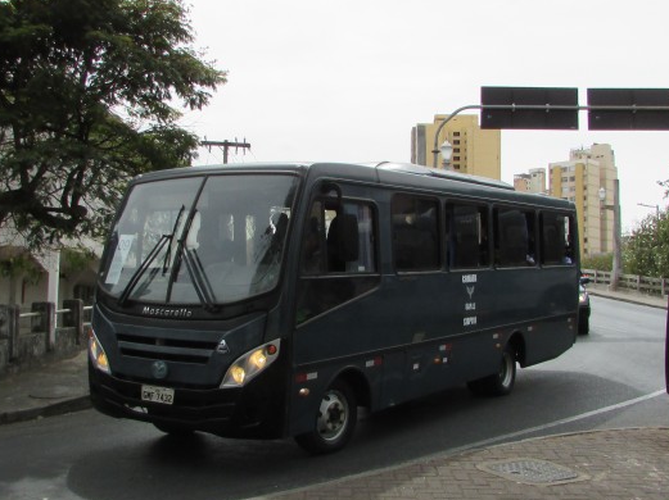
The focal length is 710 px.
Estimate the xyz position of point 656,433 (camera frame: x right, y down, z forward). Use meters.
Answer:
(3.37, 1.93, 7.43)

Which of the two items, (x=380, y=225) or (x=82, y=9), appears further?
(x=82, y=9)

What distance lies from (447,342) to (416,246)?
133 centimetres

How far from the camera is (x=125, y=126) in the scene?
11.6 metres

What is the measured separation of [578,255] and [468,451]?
6832mm

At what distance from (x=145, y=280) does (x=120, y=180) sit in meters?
5.41

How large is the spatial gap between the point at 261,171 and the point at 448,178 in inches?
136

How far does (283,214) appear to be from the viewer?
6307 millimetres

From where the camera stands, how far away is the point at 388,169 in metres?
7.78

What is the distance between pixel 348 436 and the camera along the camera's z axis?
6.93 m

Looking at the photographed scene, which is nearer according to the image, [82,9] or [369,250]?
[369,250]

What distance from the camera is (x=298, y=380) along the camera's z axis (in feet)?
20.1

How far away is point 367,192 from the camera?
23.9ft

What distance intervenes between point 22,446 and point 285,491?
3334 millimetres

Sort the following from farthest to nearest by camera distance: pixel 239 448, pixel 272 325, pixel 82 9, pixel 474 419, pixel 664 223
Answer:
pixel 664 223, pixel 82 9, pixel 474 419, pixel 239 448, pixel 272 325

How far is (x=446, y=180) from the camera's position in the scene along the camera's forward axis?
897cm

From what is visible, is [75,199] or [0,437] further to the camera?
[75,199]

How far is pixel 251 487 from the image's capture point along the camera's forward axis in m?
5.77

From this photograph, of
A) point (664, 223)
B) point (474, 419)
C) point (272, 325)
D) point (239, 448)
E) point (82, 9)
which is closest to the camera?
point (272, 325)

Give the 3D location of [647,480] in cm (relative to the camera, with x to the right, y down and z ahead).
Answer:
(254, 187, 574)

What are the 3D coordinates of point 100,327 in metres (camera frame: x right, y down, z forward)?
(-2.18, 0.73, 6.60)

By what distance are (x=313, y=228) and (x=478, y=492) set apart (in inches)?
104

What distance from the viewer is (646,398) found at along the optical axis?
33.0ft
